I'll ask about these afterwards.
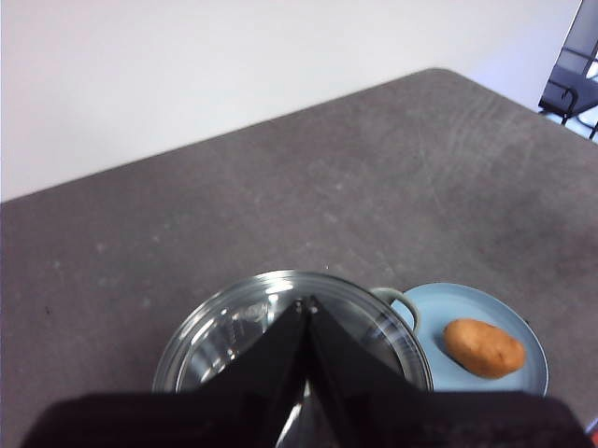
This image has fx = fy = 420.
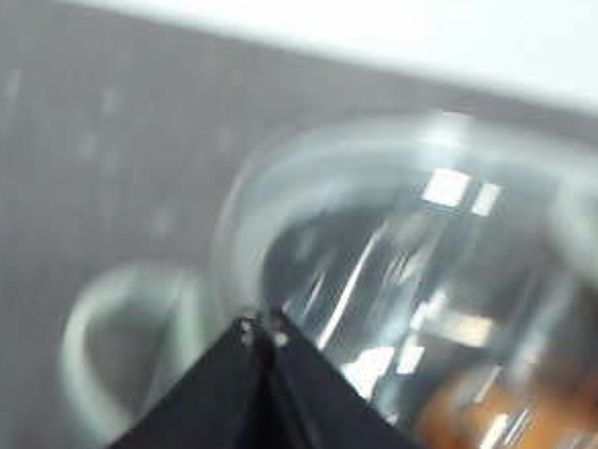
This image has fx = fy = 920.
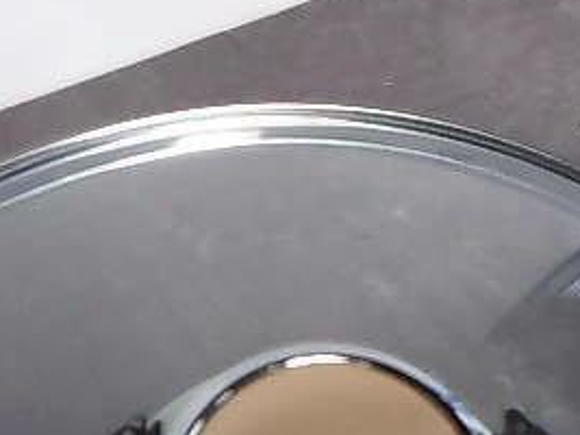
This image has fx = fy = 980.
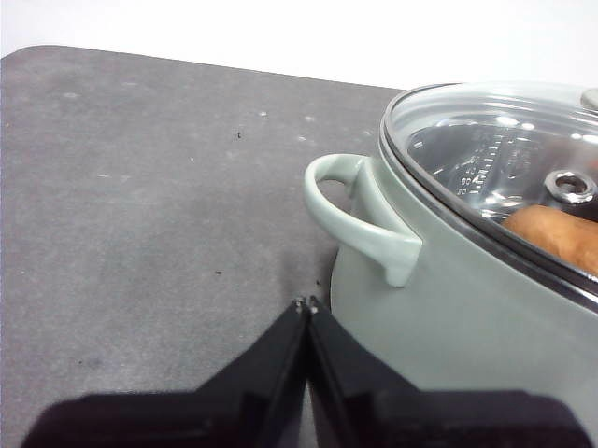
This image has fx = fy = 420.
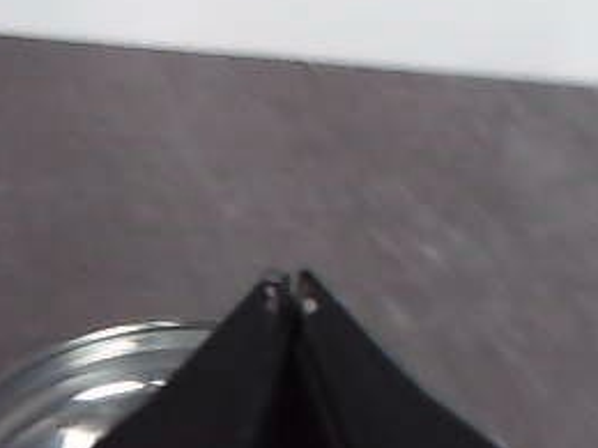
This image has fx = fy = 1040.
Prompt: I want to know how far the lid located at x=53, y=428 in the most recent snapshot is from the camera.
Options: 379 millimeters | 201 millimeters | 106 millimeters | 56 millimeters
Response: 379 millimeters

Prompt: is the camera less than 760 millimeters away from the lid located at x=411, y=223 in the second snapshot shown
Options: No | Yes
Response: Yes

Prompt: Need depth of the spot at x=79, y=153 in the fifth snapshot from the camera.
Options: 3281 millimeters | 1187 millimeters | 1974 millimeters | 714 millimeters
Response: 714 millimeters

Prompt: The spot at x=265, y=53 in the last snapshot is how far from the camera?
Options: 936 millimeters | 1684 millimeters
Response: 936 millimeters

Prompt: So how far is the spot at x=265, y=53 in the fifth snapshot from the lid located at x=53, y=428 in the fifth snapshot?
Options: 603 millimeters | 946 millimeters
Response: 603 millimeters

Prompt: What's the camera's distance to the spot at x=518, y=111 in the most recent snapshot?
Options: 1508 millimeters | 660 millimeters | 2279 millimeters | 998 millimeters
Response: 998 millimeters

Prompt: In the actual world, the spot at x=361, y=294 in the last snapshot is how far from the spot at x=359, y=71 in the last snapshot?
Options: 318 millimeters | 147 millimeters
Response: 318 millimeters

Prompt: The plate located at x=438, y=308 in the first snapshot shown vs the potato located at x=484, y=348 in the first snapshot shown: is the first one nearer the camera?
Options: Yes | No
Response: No

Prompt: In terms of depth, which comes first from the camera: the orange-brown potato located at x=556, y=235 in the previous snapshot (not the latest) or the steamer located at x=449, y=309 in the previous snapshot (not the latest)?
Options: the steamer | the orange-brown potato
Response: the steamer

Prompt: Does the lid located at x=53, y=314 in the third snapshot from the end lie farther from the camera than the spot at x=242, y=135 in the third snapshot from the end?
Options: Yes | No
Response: Yes

